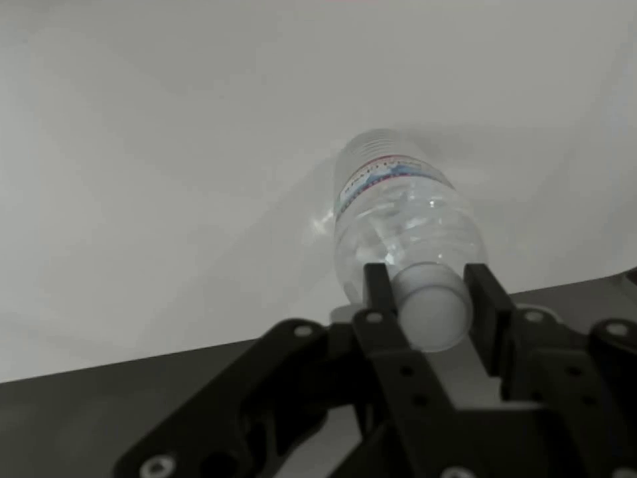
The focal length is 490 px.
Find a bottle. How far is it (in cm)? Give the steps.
Pixel: (405, 218)
Opposite edges: (335, 241), (481, 239)
Size in the image = √((481 − 335)² + (241 − 239)²) = 146 px
Physical size ≈ 6.1 cm
Distance = focal length × physical size ÷ size in the image = 490 × 6.1 ÷ 146 = 20.5 cm
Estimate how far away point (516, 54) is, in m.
0.331
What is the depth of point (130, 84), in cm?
34.2
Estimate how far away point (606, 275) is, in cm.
39.5
